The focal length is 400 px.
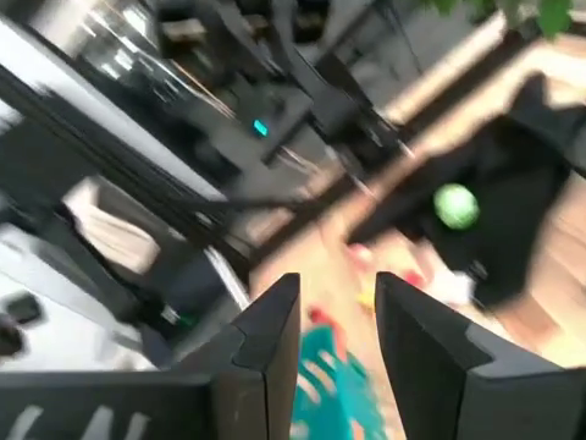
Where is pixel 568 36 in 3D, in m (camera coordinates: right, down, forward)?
(0.451, -0.301, 0.628)

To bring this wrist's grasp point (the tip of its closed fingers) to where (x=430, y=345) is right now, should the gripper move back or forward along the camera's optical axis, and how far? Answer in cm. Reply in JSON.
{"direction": "back", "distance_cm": 4.1}

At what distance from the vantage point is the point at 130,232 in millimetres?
1930

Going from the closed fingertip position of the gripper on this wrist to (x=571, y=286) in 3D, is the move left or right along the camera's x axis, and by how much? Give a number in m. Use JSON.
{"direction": "right", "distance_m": 0.268}

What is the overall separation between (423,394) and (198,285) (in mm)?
948

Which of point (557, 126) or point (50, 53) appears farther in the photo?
point (50, 53)

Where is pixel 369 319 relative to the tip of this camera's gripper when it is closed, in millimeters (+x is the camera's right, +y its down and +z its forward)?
(94, 121, 444)

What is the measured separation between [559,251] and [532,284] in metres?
0.047

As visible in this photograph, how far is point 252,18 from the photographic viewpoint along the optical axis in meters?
0.403

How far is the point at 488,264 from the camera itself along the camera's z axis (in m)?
0.461

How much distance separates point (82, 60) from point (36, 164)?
111.7cm

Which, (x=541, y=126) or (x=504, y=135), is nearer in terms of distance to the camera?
(x=541, y=126)

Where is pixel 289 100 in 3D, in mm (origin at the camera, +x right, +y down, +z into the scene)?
(-9, -378, 1259)

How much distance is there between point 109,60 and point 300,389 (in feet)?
11.890

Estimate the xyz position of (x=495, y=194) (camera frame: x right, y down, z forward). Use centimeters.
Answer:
(26.7, -3.3, 51.4)

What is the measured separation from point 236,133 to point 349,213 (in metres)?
0.836

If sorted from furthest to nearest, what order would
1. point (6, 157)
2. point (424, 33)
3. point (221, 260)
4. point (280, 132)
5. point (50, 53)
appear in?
point (50, 53)
point (424, 33)
point (6, 157)
point (280, 132)
point (221, 260)

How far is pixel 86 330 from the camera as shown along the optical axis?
8.606 feet

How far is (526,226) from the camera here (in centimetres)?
44.9

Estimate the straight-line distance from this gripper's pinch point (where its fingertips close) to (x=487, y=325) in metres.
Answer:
0.387

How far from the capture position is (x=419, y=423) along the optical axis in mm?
75

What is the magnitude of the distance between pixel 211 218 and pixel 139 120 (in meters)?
2.986

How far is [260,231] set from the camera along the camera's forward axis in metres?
0.941

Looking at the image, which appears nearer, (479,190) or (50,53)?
(479,190)

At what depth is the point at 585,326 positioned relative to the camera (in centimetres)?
35.8

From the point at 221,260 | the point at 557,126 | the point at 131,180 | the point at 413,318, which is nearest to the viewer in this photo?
the point at 413,318

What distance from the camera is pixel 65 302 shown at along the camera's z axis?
2620 millimetres
